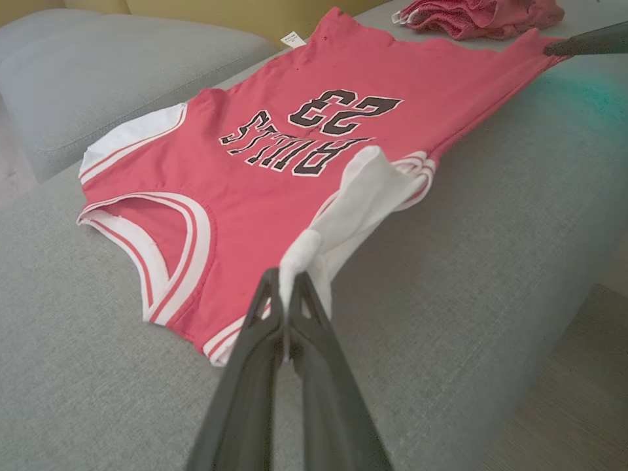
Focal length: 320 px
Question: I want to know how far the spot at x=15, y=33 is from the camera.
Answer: 53.5 inches.

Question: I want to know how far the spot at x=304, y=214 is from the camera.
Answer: 8.9 inches.

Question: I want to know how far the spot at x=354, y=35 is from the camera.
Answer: 17.3 inches.

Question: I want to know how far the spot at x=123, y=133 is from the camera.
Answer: 13.4 inches.

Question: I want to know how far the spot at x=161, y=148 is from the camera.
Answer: 12.2 inches.

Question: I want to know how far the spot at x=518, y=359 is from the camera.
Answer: 8.4 inches.

